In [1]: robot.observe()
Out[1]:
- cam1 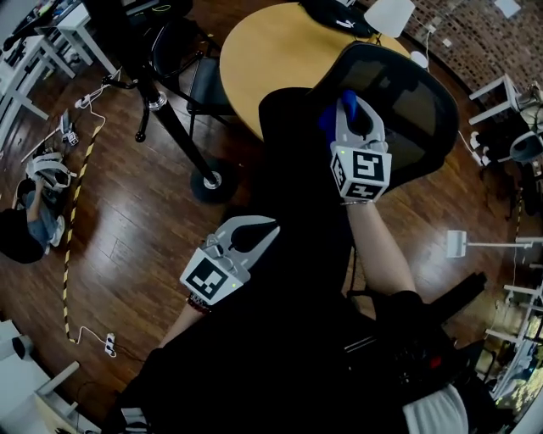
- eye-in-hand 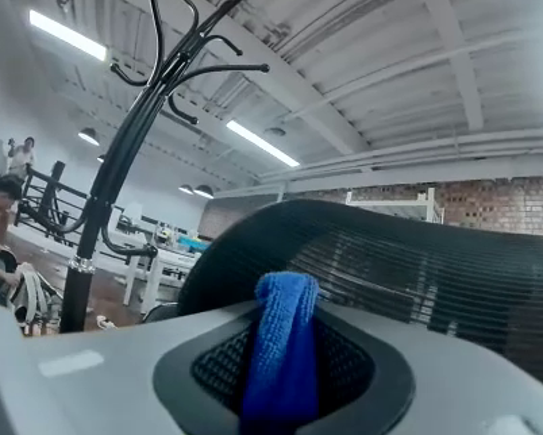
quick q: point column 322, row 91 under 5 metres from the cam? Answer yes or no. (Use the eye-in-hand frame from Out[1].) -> Yes.
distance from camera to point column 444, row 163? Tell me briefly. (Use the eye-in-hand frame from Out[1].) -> Maybe 2.08 metres.
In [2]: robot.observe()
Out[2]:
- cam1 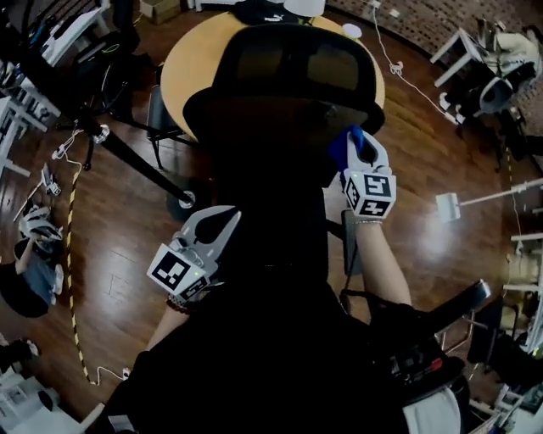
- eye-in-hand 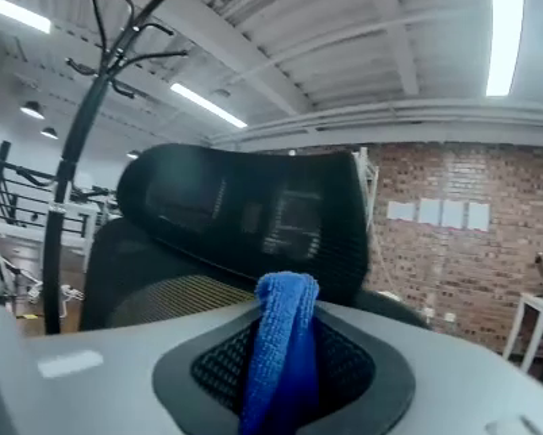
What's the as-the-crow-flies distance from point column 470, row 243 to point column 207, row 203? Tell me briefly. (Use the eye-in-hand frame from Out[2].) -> About 2.67 metres apart.
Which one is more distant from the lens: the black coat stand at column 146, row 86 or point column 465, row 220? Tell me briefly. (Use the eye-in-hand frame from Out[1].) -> Looks like point column 465, row 220.
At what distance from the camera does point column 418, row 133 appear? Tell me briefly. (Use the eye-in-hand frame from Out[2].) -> The camera is 2.15 metres from point column 418, row 133.
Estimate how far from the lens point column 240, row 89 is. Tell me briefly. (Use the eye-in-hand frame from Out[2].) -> It's about 2.95 metres away.
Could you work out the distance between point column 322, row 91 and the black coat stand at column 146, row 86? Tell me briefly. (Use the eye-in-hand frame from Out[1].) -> The distance is about 2.41 metres.
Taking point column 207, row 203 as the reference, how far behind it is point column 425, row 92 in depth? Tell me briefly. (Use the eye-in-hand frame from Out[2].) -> It's 1.64 metres farther away.
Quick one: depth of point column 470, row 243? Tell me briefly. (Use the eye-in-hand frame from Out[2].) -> Point column 470, row 243 sits about 1.67 metres away.
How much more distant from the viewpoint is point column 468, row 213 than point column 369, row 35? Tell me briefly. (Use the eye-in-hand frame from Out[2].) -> Point column 468, row 213 is 0.23 metres farther back.
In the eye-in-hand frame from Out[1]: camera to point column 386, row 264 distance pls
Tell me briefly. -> Close to 0.11 metres.
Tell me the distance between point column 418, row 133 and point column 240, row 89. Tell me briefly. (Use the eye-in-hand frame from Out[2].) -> Approximately 2.73 metres.
